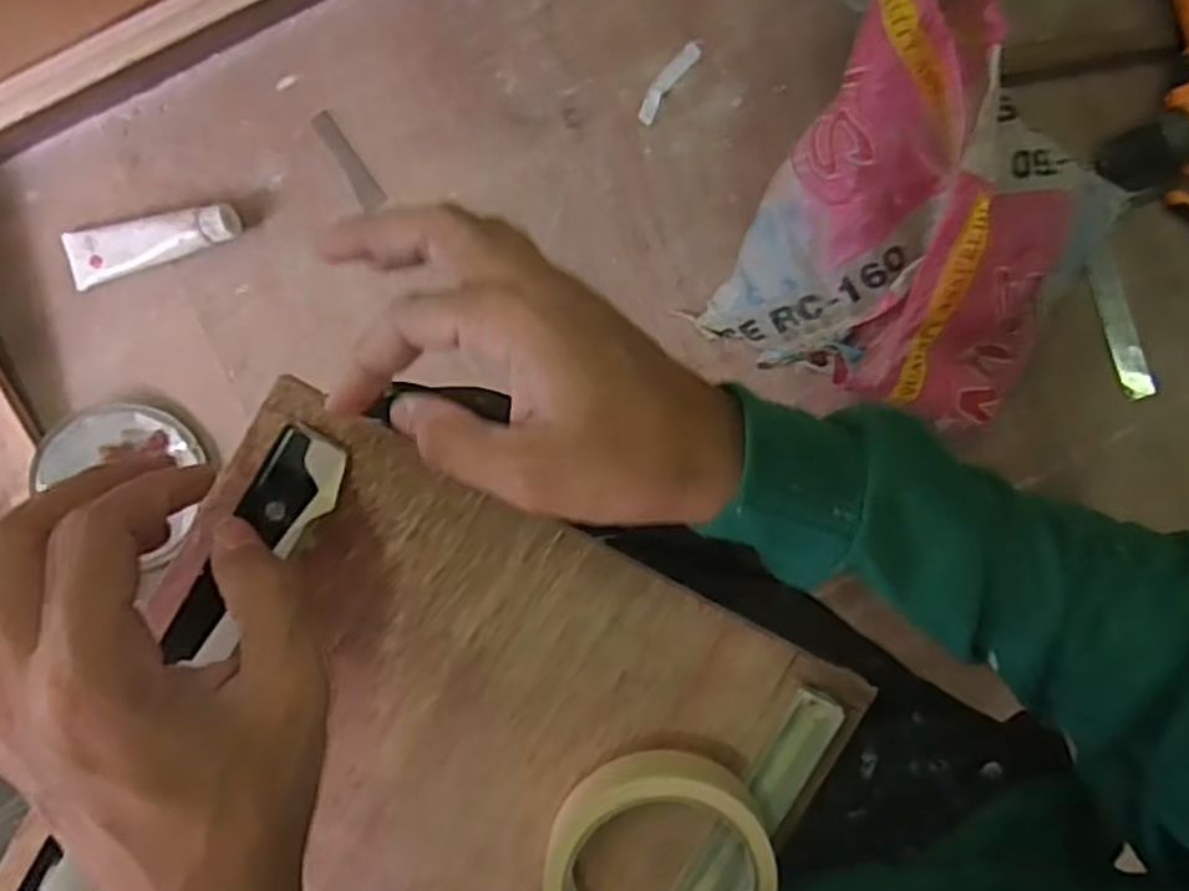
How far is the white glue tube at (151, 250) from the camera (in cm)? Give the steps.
Opposite edges: (68, 265), (235, 209)
Physical span ≈ 16.1 cm
Span in the image = √((235 − 68)² + (265 − 209)²) = 176 px
Focal length ≈ 840 px
Depth = focal length × physical span / span in the image = 840 × 16.1 / 176 = 76.8 cm
